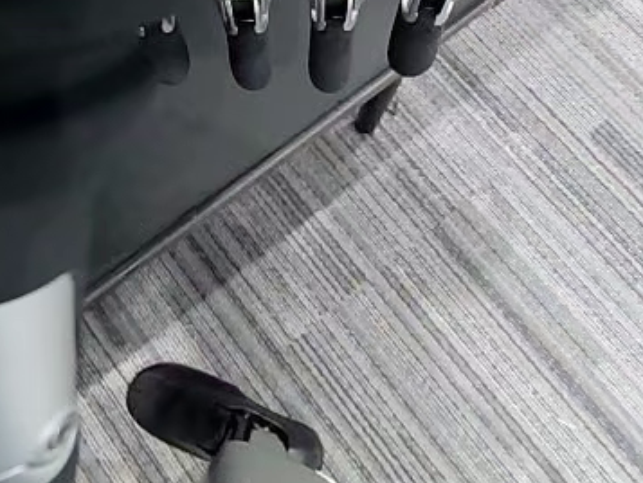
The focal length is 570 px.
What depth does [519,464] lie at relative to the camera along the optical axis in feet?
1.807

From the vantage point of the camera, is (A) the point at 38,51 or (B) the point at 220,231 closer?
(A) the point at 38,51

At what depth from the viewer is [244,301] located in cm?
56.8

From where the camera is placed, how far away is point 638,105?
2.104 ft

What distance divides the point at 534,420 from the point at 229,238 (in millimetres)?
341

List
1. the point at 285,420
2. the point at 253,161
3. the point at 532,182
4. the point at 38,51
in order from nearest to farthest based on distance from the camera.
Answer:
the point at 38,51, the point at 253,161, the point at 285,420, the point at 532,182

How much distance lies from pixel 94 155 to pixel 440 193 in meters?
0.563

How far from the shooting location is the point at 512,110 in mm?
632

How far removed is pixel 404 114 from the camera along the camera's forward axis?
24.60 inches

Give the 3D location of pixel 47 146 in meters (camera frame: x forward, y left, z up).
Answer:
(0.057, 0.028, 0.010)

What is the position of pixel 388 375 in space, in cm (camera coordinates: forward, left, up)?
(56.1, -6.3, -12.9)

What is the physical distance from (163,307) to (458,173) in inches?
13.26

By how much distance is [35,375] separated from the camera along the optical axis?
0.074 m

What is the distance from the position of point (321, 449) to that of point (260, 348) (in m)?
0.107

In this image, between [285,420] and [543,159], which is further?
[543,159]

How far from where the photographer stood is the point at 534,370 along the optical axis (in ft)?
1.872

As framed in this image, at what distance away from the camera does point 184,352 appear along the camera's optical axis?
55.3 centimetres

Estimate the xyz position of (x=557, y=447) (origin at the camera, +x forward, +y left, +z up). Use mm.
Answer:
(557, -218, -191)

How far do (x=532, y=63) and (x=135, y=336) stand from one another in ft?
1.700

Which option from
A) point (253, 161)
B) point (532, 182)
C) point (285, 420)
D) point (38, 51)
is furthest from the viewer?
point (532, 182)

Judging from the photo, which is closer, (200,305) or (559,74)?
(200,305)

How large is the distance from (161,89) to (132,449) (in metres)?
0.420

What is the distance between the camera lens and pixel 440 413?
556mm
